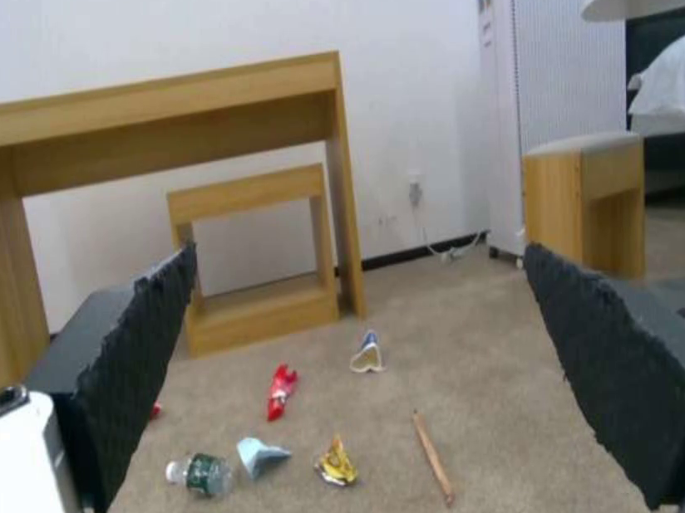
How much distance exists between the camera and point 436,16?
2230 millimetres

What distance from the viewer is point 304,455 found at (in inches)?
35.34

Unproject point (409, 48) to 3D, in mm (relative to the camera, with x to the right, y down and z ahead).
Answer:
(368, -869, 2216)

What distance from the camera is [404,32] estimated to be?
7.223 ft

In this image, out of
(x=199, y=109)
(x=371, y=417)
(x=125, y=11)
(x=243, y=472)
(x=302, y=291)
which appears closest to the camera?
(x=243, y=472)

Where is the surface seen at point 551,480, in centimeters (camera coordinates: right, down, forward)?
(38.1, 30.7, 72.8)

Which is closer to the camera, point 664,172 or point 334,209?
point 334,209

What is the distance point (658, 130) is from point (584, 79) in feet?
2.978

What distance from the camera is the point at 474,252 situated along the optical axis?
87.55 inches

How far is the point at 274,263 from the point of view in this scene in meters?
2.150

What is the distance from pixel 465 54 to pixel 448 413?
181.5 cm

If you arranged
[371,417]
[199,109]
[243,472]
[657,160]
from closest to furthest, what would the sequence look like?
[243,472] < [371,417] < [199,109] < [657,160]

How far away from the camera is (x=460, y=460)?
0.806 metres

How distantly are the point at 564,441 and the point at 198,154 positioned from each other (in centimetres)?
157.4

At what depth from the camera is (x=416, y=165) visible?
89.88 inches

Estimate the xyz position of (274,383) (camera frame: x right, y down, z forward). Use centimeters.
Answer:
(-19.9, 27.7, 114.6)

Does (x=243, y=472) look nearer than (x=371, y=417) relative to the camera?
Yes

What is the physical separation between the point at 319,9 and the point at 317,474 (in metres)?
1.838

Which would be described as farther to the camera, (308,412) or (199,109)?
(199,109)

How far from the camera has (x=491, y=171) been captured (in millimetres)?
1965

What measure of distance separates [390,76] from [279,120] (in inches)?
29.13

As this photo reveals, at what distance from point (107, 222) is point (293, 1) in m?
1.293

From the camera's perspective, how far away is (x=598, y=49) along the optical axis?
1774mm
